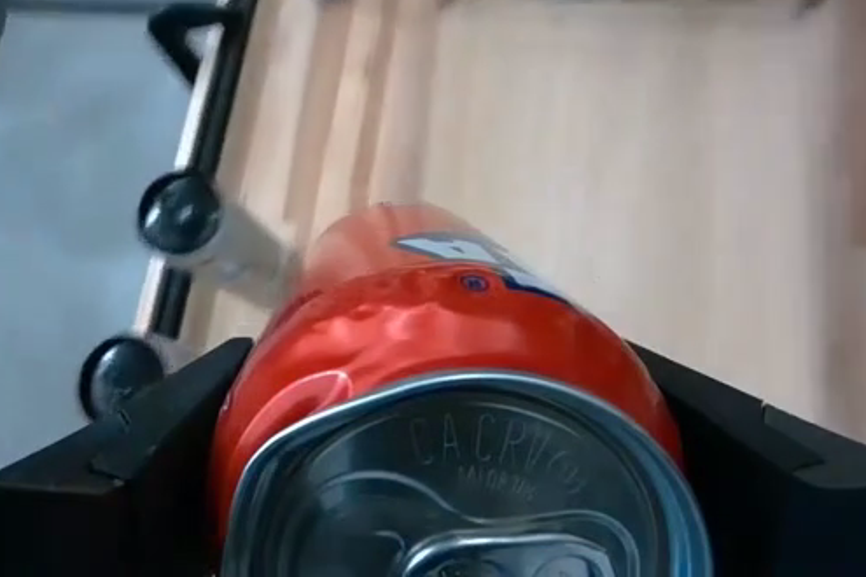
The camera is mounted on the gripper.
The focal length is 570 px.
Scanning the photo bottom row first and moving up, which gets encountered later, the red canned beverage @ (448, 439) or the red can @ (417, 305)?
The red can
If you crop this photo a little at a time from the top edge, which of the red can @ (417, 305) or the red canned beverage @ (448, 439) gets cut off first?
The red can
